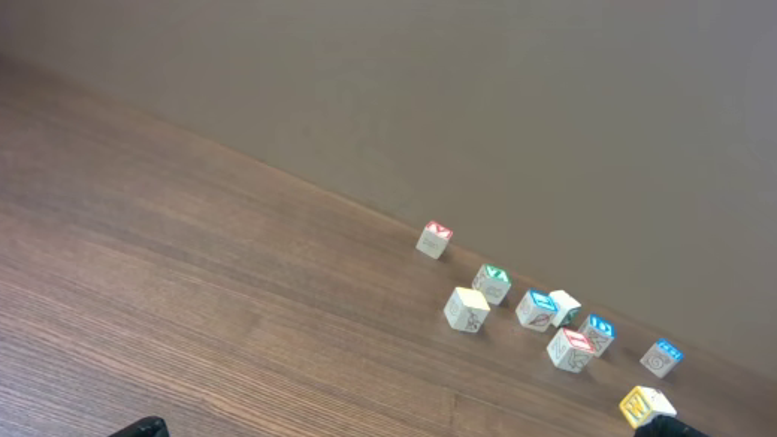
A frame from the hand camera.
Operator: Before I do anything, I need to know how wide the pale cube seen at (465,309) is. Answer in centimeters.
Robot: 3.9
